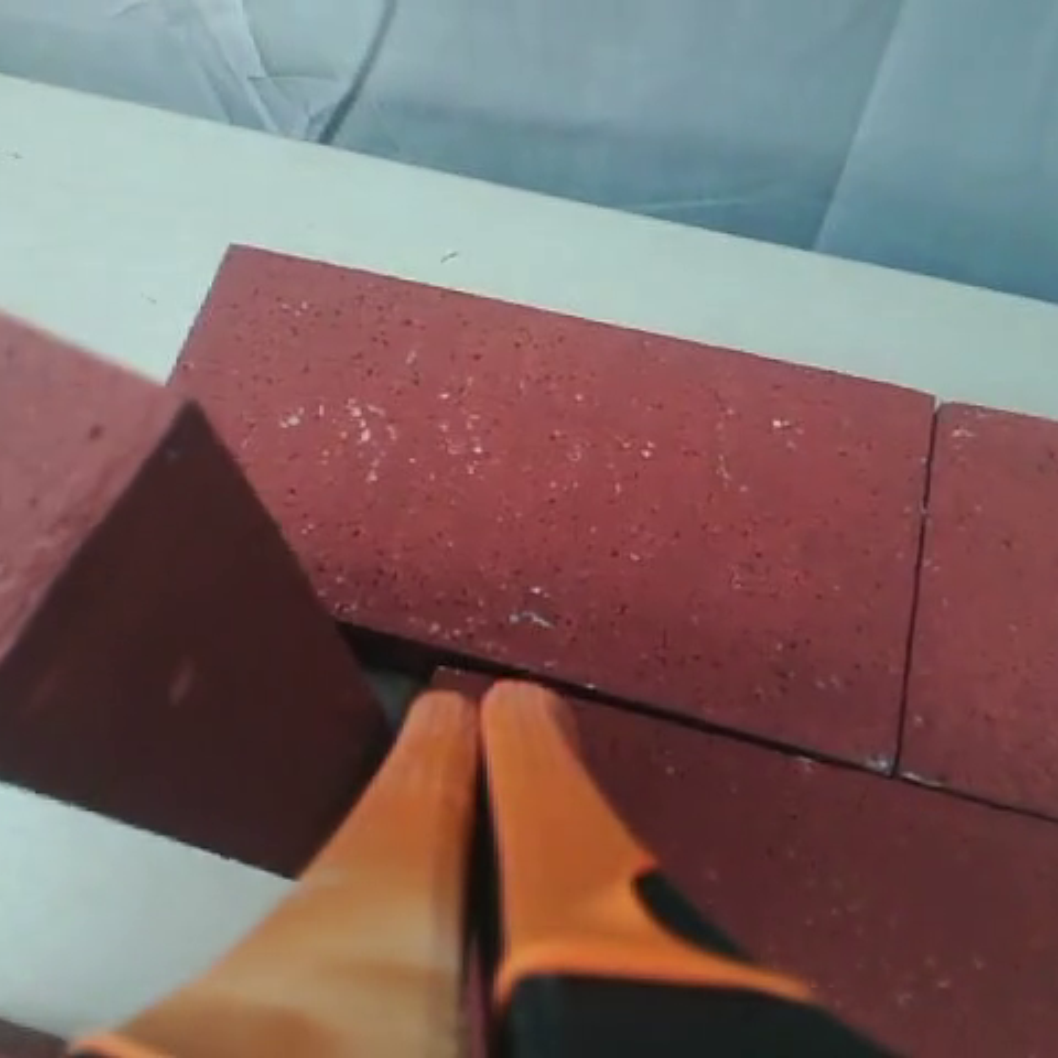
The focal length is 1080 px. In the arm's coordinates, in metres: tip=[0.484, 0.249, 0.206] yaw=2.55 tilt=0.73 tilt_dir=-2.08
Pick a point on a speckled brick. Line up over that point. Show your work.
Speckled brick: at (1054, 673)
Going straight down, the gripper lands at: (523, 848)
Error right in the image ≈ 0.146 m
Error up in the image ≈ 0.048 m
Image right, in the arm's axes = (cos(yaw), sin(yaw)) = (cos(2.55), sin(2.55)) = (-0.830, 0.558)
Image up, in the arm's axes = (-sin(yaw), cos(yaw)) = (-0.558, -0.830)
Move = error right * image right + error up * image up = 0.146 * (-0.830, 0.558) + 0.048 * (-0.558, -0.830) = (-0.148, 0.042) m
Target = tip + move = (0.484, 0.249) + (-0.148, 0.042) = (0.336, 0.291) m
Distance to move = sqrt((-0.148)^2 + 0.042^2) = 0.154 m
Lined up before the move (within 0.02 m)? 0.154 >= 0.02, so no
